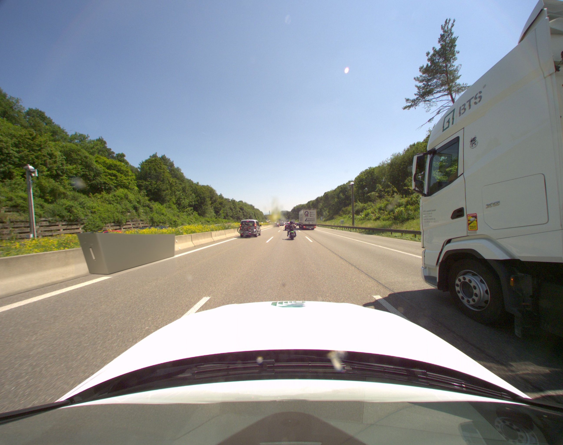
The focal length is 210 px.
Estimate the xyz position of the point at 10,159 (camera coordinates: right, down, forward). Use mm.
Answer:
(-34634, -7620, 26494)

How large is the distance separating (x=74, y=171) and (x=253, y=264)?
148 feet

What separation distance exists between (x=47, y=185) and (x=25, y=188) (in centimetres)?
184

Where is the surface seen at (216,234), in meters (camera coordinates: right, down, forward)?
(-5.94, 1.14, 18.13)

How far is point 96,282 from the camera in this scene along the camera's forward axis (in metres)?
5.66

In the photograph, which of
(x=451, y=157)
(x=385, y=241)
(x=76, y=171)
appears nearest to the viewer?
(x=451, y=157)

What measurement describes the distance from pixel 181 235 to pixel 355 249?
10332 mm

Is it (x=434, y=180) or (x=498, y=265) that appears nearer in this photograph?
(x=498, y=265)

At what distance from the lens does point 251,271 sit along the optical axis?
259 inches

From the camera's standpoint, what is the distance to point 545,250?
2292mm

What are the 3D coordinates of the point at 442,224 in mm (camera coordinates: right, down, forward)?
(2841, 66, 3811)

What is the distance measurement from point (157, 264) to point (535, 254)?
957cm

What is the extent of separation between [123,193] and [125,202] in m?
2.32

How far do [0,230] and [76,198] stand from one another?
10.6 metres

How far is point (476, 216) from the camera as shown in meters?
3.08

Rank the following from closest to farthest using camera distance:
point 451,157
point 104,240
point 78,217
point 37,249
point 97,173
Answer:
point 451,157 < point 37,249 < point 104,240 < point 78,217 < point 97,173

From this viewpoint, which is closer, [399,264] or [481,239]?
[481,239]

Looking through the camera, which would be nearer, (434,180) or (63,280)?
(434,180)

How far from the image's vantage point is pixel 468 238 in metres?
3.23

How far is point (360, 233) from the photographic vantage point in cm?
2549

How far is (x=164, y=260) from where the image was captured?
8779 millimetres

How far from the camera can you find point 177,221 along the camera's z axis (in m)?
54.3

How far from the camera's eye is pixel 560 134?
2113 millimetres
